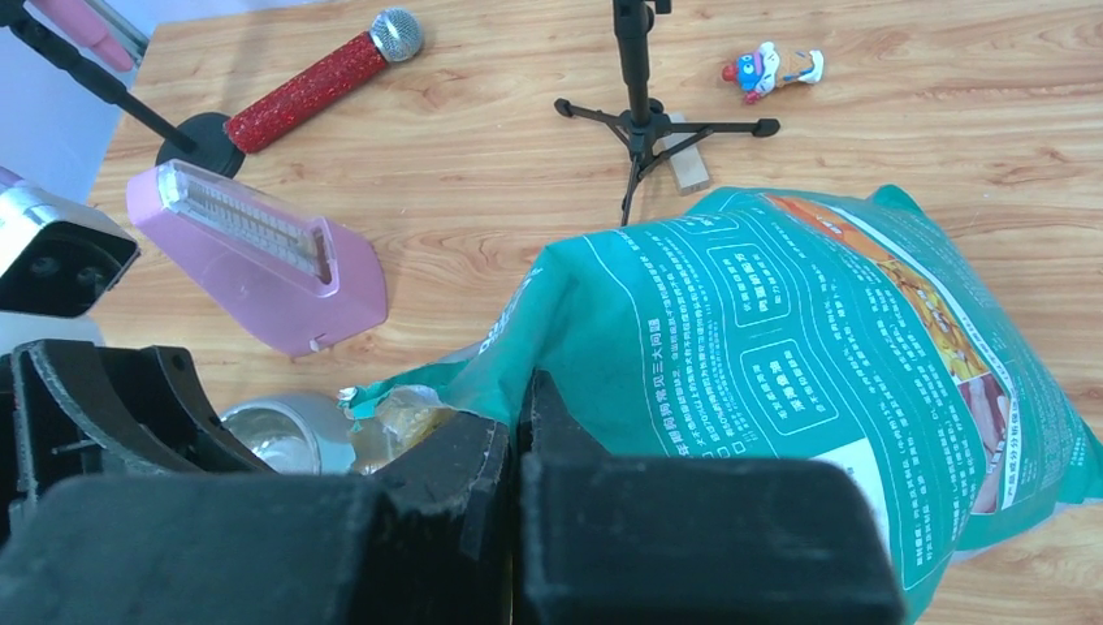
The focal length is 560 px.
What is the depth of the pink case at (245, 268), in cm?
42.3
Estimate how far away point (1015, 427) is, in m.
0.176
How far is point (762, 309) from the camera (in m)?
0.160
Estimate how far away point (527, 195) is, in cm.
51.5
